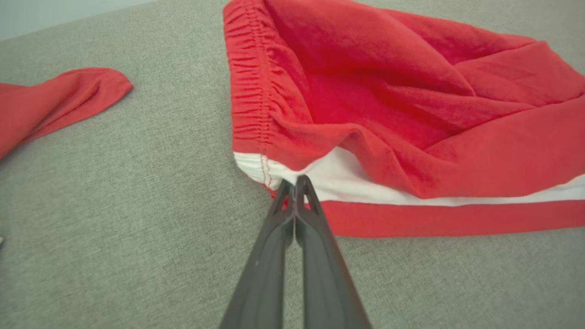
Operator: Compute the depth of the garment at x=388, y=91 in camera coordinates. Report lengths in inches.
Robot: 5.1 in.
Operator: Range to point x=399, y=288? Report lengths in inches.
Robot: 4.9 in.
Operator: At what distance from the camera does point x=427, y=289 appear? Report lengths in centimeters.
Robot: 12.7 cm.
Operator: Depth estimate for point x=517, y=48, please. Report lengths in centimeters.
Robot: 14.2 cm.
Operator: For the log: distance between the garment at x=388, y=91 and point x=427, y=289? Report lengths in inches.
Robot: 4.6 in.
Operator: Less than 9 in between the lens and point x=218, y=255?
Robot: Yes.
